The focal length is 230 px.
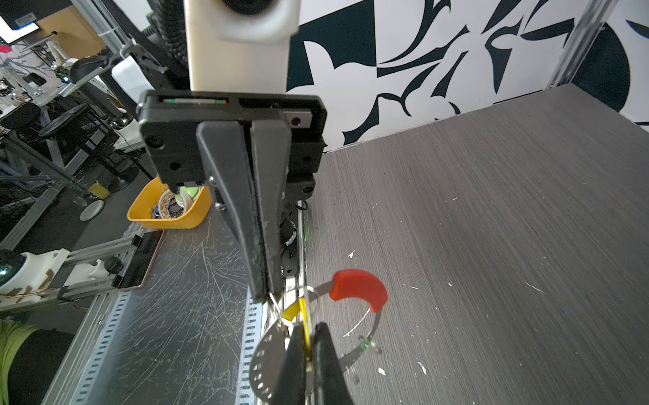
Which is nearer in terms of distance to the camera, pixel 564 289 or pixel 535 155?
pixel 564 289

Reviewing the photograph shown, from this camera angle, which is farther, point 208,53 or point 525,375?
point 525,375

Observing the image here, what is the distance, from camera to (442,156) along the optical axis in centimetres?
55.2

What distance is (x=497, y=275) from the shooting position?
15.00 inches

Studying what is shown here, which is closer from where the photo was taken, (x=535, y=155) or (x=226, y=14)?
(x=226, y=14)

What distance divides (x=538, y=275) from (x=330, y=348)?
1.535 feet

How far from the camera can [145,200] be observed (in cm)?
70.9

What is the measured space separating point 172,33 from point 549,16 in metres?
0.802

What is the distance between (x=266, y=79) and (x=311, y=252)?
419 millimetres

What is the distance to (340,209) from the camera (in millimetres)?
550

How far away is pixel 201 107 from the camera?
0.113m

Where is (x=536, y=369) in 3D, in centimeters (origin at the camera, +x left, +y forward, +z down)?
(-30.8, 30.8, 20.9)

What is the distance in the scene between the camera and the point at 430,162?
55.2 cm

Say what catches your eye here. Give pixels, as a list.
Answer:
- keyring (358, 289)

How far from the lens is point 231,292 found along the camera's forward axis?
0.501 m

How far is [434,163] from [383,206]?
164 mm

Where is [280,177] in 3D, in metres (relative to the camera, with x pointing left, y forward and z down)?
(0.014, 0.109, -0.012)

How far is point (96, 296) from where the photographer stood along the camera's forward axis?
1.987 ft
